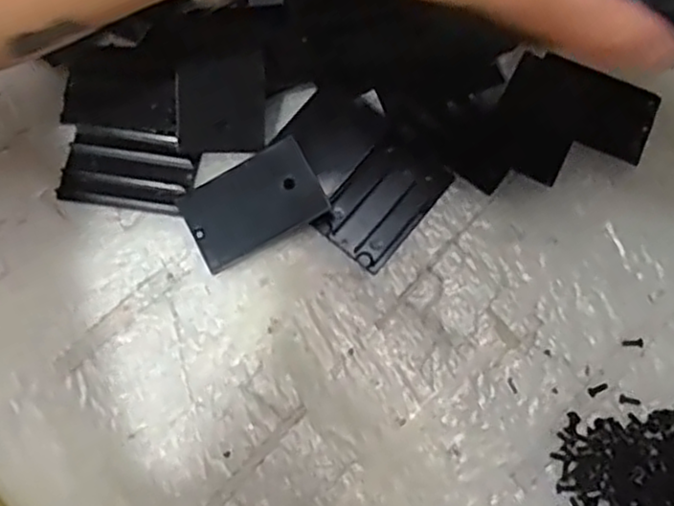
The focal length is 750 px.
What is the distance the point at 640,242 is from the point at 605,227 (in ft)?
0.053

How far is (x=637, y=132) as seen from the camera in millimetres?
320

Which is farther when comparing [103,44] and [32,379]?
[103,44]

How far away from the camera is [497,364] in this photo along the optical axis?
0.978 ft

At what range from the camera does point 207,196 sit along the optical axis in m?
0.310

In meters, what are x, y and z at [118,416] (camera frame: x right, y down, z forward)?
(-0.084, 0.062, 0.297)

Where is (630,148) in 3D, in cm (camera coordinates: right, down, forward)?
(12.8, -4.6, 31.8)

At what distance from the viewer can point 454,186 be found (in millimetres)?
316

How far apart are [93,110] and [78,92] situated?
1.2cm

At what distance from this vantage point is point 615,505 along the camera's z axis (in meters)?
0.280

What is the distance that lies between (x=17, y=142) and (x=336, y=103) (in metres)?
0.139

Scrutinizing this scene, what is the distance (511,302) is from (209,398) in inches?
4.96

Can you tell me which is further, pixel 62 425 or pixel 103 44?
pixel 103 44

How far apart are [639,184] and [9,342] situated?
0.268 m

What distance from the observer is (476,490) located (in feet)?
0.938

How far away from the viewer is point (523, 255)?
30.9cm

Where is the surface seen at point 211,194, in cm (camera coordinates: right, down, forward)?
(-5.2, -2.4, 31.0)

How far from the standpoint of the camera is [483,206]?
12.37 inches

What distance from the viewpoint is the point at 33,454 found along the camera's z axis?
294 millimetres

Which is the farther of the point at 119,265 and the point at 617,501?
the point at 119,265

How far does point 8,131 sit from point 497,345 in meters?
0.229
